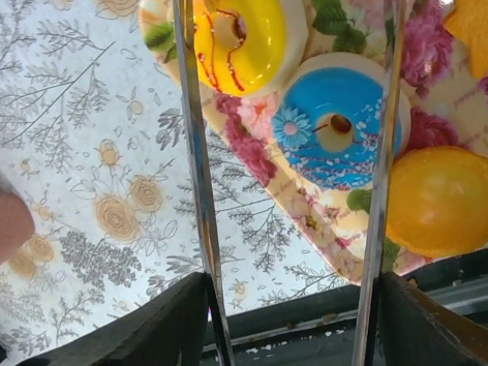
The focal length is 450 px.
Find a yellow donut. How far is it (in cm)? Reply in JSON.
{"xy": [250, 32], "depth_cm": 21.1}
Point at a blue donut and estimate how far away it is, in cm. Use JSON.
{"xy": [338, 125], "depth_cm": 23.3}
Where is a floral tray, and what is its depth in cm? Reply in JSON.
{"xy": [457, 58], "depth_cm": 21.1}
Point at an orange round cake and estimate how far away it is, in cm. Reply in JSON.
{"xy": [447, 200], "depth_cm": 21.3}
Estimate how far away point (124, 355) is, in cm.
7.9
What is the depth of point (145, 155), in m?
0.309
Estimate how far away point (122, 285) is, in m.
0.385
